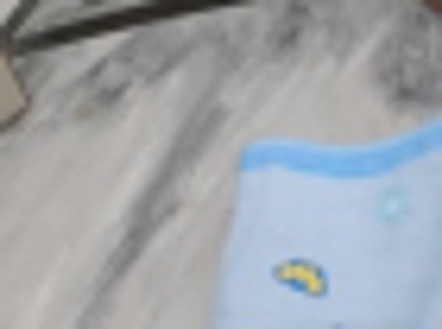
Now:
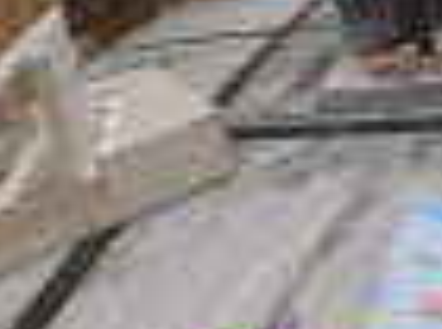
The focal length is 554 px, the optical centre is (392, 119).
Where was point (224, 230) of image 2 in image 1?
[3, 213]
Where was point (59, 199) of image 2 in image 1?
out of view
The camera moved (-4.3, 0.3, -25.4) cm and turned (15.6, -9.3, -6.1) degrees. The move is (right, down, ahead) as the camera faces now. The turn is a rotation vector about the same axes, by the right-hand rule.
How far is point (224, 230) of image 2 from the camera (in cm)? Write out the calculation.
In image 1: (3, 213)
Lens distortion: too large to triangulate
Estimated depth ≈ 57.2 cm
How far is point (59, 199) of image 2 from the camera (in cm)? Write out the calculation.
In image 1: out of view, so can't triangulate
Estimated depth ≈ 54.3 cm
